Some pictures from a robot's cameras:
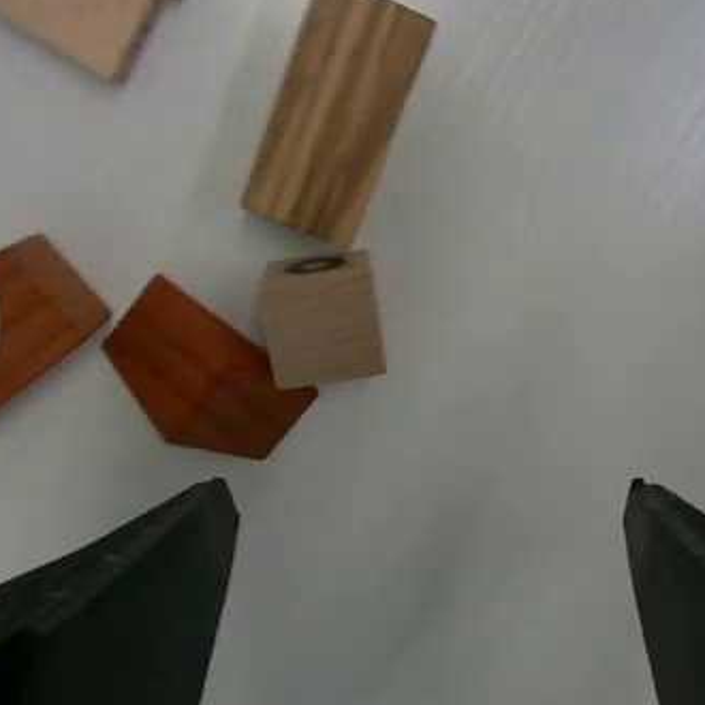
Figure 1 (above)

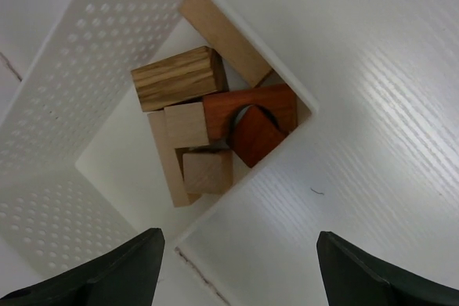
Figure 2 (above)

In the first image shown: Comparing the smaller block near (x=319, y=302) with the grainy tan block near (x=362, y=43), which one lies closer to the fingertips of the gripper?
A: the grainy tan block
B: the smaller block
B
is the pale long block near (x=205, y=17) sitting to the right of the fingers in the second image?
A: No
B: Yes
A
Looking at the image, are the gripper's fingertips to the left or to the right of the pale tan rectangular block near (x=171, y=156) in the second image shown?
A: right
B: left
A
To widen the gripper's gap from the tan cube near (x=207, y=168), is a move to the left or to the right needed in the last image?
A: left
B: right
B
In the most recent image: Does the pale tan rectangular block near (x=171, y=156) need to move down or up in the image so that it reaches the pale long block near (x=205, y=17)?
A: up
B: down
A
